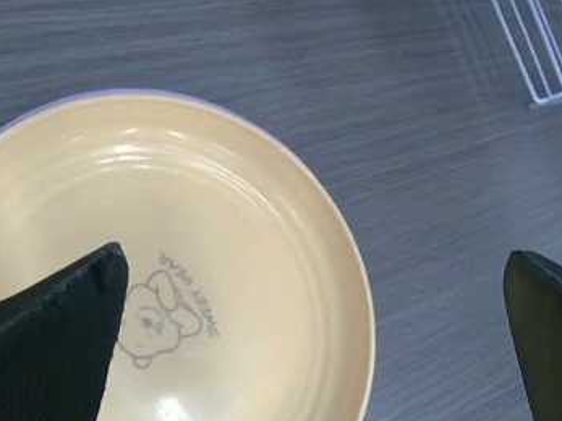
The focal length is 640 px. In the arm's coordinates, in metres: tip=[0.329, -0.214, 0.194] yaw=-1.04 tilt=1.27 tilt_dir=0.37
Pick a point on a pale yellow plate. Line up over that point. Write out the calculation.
Pale yellow plate: at (238, 386)
Spot straight below the gripper: (154, 332)
Error right in the image ≈ 0.040 m
Error up in the image ≈ -0.021 m
Image right, in the arm's axes = (cos(yaw), sin(yaw)) = (cos(-1.04), sin(-1.04)) = (0.506, -0.862)
Image up, in the arm's axes = (-sin(yaw), cos(yaw)) = (0.862, 0.506)
Move = error right × image right + error up × image up = 0.040 × (0.506, -0.862) + (-0.021) × (0.862, 0.506) = (0.002, -0.045) m
Goal = tip + move = (0.329, -0.214) + (0.002, -0.045) = (0.331, -0.259) m
Distance to move = √(0.002² + (-0.045)²) = 0.045 m
Already lined up (within 0.02 m)? 0.045 ≥ 0.02, so no
